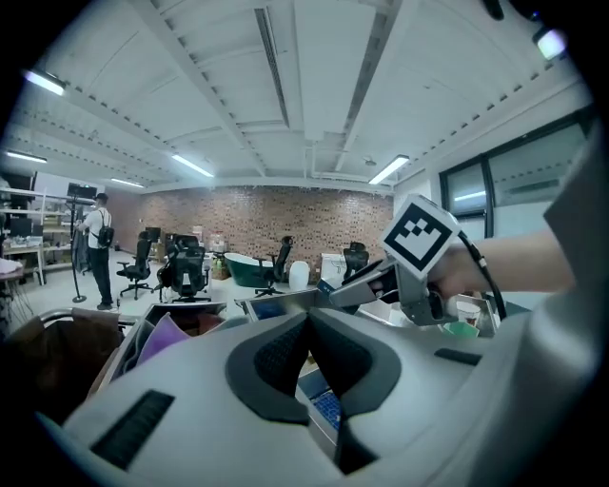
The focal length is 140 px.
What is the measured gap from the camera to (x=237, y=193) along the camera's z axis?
3.500 m

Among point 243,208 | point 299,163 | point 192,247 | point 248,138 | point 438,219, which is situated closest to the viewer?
point 438,219

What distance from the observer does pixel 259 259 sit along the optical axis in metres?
2.315

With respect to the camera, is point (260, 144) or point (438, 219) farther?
point (260, 144)

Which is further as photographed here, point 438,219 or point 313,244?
point 313,244

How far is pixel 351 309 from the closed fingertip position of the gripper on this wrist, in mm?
126

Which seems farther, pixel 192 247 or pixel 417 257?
pixel 192 247

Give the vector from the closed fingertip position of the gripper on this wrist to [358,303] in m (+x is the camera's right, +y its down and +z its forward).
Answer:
(0.064, 0.034, 0.074)

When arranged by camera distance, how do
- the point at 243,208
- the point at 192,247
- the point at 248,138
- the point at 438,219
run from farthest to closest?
the point at 243,208
the point at 248,138
the point at 192,247
the point at 438,219

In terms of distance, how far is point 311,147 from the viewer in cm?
200.9

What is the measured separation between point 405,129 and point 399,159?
1.621 feet

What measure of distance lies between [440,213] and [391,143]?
2.839 metres

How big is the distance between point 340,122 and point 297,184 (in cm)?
210.2

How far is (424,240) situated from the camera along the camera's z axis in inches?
4.57

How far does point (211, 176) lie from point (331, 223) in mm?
3081

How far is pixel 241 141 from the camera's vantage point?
201.0cm

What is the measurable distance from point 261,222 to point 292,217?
80.3cm

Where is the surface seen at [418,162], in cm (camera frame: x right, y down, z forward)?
(227.1, -160.5, 227.7)

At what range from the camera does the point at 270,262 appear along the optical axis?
124.85 inches

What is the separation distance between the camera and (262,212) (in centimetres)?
352.1

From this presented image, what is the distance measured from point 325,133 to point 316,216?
189.7 centimetres

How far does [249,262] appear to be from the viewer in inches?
115.94

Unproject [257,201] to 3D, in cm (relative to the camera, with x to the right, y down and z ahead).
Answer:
(-124.2, -102.2, 351.1)

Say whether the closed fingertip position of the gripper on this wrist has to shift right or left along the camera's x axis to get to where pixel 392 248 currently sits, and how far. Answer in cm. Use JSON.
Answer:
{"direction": "right", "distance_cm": 8.2}

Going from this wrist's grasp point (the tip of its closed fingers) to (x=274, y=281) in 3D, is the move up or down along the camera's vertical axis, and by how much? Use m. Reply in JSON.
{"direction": "down", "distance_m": 0.662}

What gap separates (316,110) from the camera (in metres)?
1.219

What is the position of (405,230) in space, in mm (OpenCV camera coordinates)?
(100, -10, 128)
